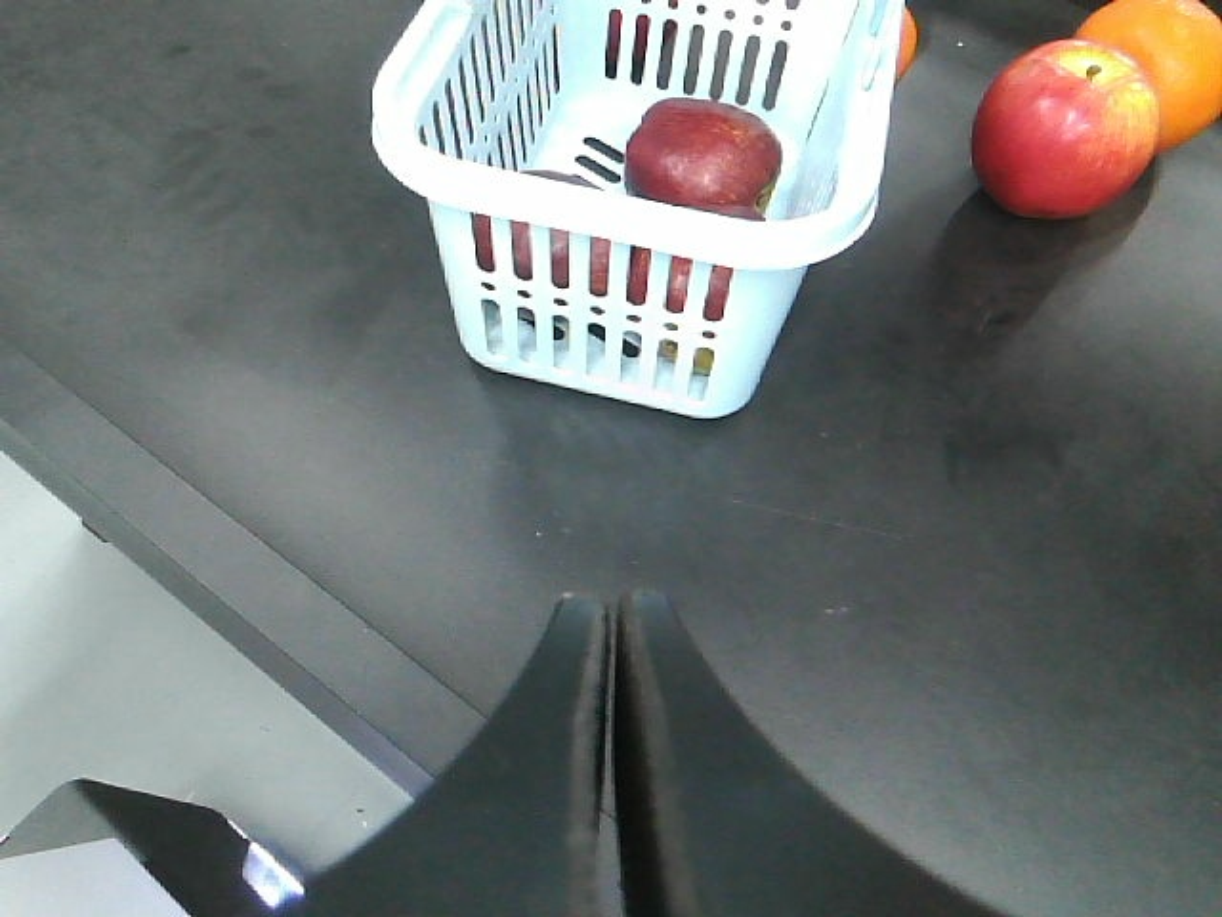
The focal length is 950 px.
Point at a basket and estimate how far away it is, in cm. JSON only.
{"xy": [493, 90], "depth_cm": 46.7}
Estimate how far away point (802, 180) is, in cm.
51.1
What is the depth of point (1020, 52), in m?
0.68
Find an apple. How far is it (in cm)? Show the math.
Pixel: (1066, 119)
Edge pixels: (1065, 39), (1065, 216)
Size in pixels = 216 - 39 = 177 px
Physical size ≈ 9.8 cm
Distance from the camera = focal length · physical size / size in pixels = 950 · 9.8 / 177 = 52.6 cm
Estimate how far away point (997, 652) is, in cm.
41.1
